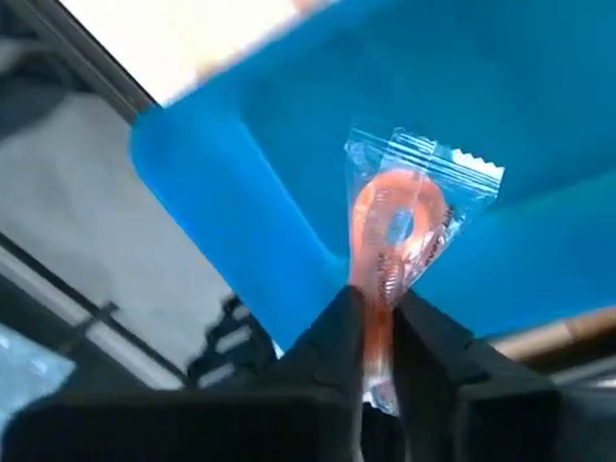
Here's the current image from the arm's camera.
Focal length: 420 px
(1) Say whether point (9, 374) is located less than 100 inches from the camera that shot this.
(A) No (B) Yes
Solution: B
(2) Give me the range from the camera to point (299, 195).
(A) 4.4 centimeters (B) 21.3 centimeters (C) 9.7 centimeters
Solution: B
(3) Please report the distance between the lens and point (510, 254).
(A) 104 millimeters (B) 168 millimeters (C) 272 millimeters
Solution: B
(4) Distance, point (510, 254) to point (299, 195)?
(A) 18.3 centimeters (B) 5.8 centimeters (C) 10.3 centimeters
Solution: C
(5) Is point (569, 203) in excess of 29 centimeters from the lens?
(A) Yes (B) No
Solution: B
